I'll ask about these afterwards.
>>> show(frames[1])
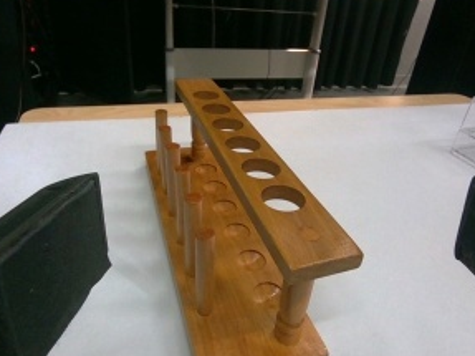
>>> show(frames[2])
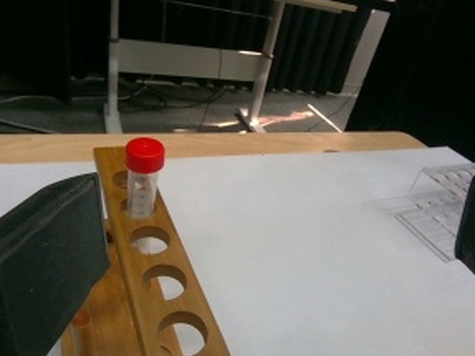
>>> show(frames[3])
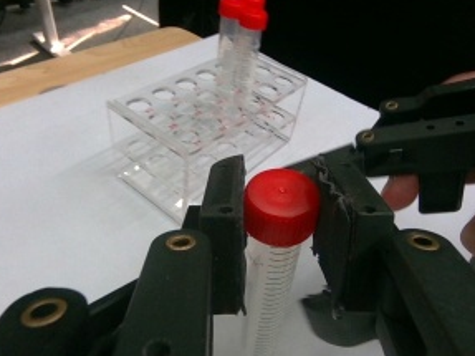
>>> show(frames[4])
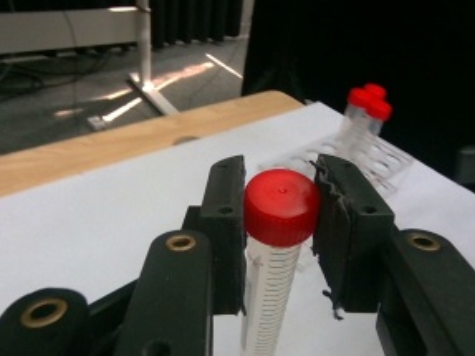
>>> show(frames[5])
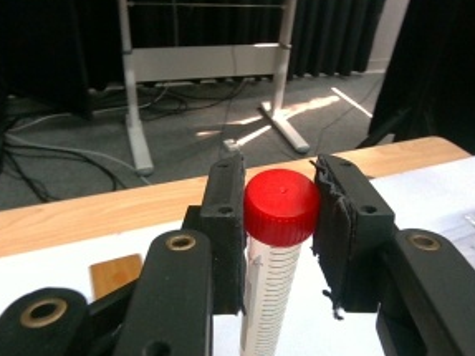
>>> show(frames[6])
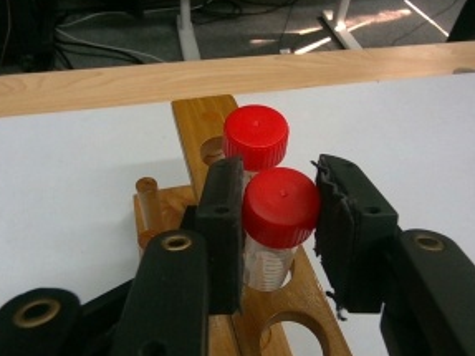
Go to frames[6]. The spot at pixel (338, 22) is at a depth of 5.6 ft.
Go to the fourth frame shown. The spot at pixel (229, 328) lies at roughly 0.9 ft from the camera.
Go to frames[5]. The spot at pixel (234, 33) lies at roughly 6.8 ft from the camera.
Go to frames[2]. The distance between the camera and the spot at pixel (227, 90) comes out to 7.8 ft.
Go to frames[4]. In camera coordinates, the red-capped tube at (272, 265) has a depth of 0.3 ft.
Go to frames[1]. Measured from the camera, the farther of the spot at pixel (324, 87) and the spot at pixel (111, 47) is the spot at pixel (324, 87).
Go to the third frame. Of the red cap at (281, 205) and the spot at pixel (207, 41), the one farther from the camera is the spot at pixel (207, 41).
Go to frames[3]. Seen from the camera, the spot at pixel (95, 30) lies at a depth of 6.0 ft.
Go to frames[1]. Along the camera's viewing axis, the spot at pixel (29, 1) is 5.6 ft out.
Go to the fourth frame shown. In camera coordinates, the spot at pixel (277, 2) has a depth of 4.4 ft.
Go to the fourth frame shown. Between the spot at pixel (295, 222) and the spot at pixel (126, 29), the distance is 5.9 ft.
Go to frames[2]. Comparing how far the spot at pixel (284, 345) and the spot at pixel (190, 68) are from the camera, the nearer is the spot at pixel (284, 345).
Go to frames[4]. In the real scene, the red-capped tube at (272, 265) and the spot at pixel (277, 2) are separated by 4.7 ft, point to point.
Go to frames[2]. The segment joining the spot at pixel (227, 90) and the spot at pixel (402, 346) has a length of 7.3 ft.
